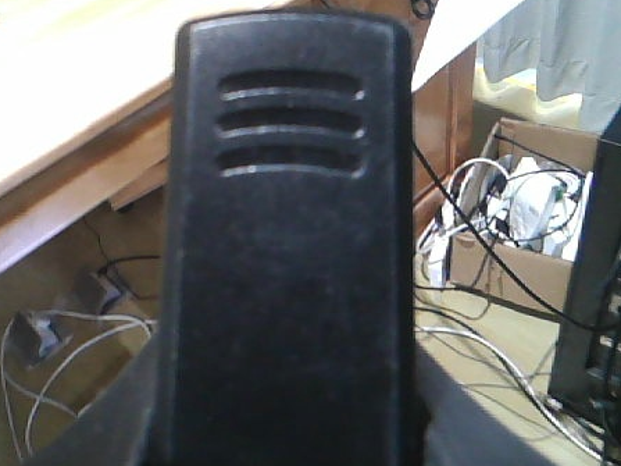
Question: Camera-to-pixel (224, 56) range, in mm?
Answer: Approximately 97 mm

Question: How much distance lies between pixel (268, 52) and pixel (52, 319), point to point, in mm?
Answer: Approximately 1510 mm

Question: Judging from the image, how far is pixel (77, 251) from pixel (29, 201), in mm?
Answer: Approximately 954 mm

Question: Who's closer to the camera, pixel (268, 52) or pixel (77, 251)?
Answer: Pixel (268, 52)

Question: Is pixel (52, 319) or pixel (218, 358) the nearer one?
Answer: Pixel (218, 358)

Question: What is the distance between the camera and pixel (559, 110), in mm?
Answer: Approximately 1771 mm

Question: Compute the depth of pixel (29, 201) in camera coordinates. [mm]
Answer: Approximately 706 mm

